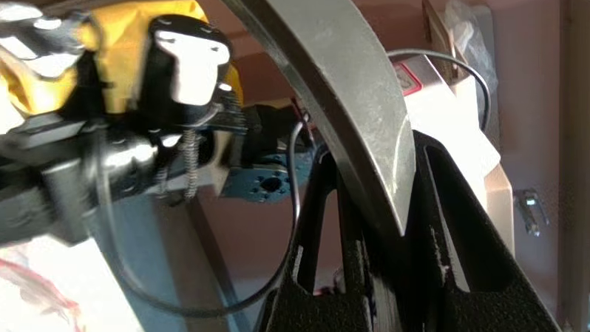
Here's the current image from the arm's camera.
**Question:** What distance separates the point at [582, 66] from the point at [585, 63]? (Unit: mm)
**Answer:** 15

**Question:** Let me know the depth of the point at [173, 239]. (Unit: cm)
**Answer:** 133.4

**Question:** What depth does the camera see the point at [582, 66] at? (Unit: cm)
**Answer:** 100.3

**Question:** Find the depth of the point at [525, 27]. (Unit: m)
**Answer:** 1.070

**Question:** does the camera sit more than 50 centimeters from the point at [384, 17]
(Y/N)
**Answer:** Y

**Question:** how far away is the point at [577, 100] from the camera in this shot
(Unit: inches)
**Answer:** 41.0

